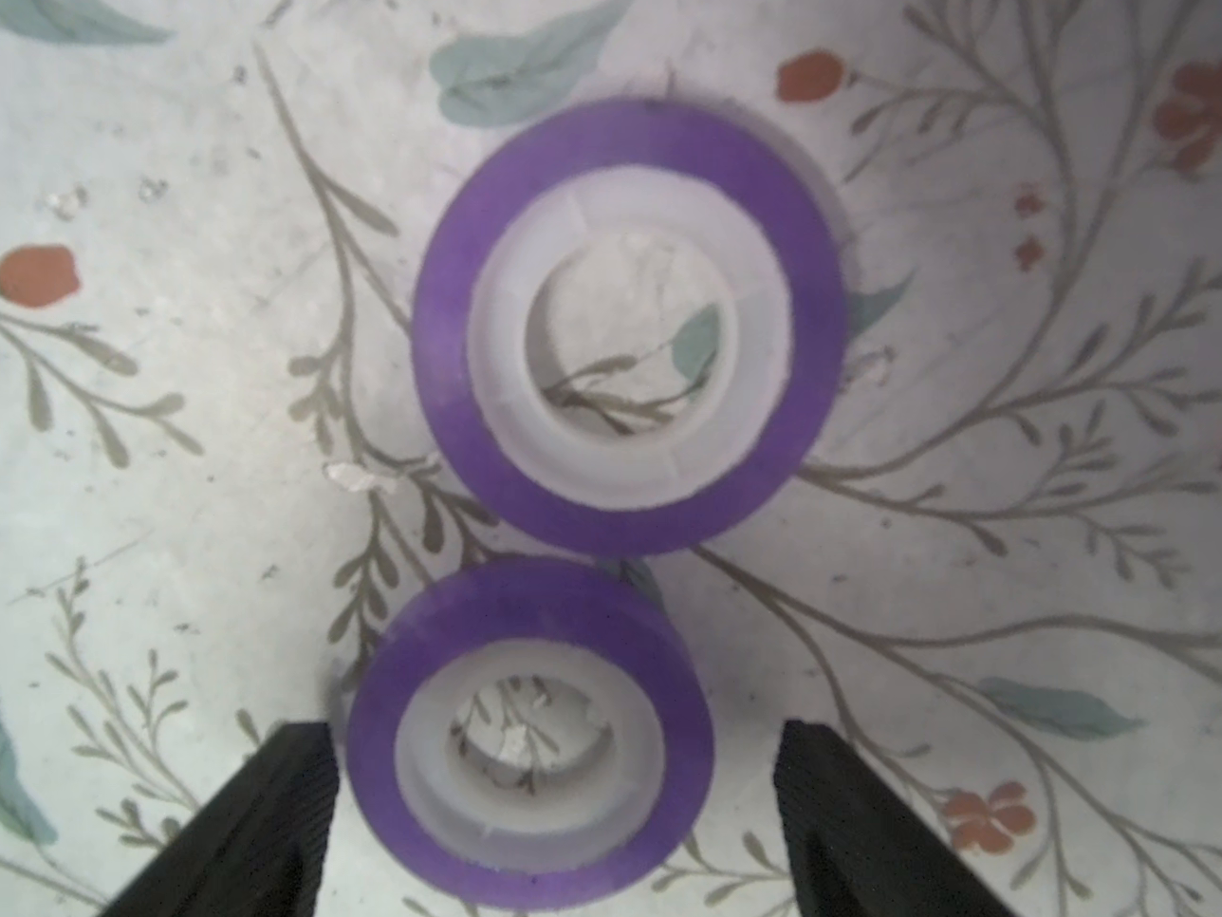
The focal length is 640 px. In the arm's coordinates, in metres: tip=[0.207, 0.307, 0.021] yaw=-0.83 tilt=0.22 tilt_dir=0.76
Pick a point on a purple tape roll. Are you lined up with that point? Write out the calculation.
Purple tape roll: pixel (500, 846)
Spot straight below the gripper: (557, 727)
Offset right in the picture ≈ -0.009 m
Offset up in the picture ≈ -0.017 m
Picture right, in the arm's axes = (cos(yaw), sin(yaw)) = (cos(-0.83), sin(-0.83)) = (0.675, -0.738)
Picture up, in the arm's axes = (-sin(yaw), cos(yaw)) = (0.738, 0.675)
Move = offset right × picture right + offset up × picture up = -0.009 × (0.675, -0.738) + (-0.017) × (0.738, 0.675) = (-0.019, -0.005) m
Target = tip + move = (0.207, 0.307) + (-0.019, -0.005) = (0.188, 0.302) m
Distance to move = √((-0.019)² + (-0.005)²) = 0.01965 m
Lined up (within 0.02 m)? 0.01965 < 0.02, so yes
